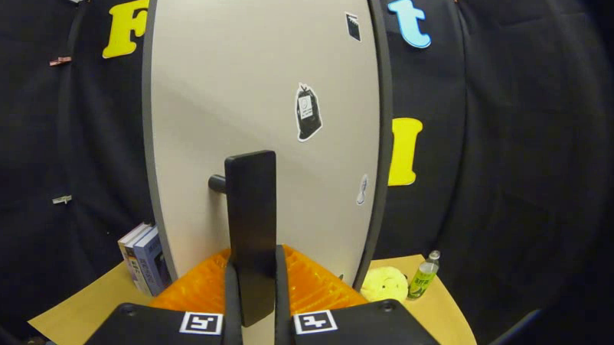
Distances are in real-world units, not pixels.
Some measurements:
Please estimate how far the spot at pixel (412, 180) lies from the spot at pixel (89, 42). Reply in plain English. The direct distance between the spot at pixel (412, 180) and the spot at pixel (89, 42) works out to 162.0 cm.
How far from the camera would you say the spot at pixel (412, 180) is? Reply in plain English. The camera is separated from the spot at pixel (412, 180) by 104.6 cm.
What's the straight distance from the spot at pixel (413, 76) over to the spot at pixel (464, 69)? Reply in plain English. The 3D distance between the spot at pixel (413, 76) and the spot at pixel (464, 69) comes to 32.7 cm.
Estimate the distance from the camera to the spot at pixel (413, 76). Reply in plain English. The spot at pixel (413, 76) is at a depth of 91.0 cm.
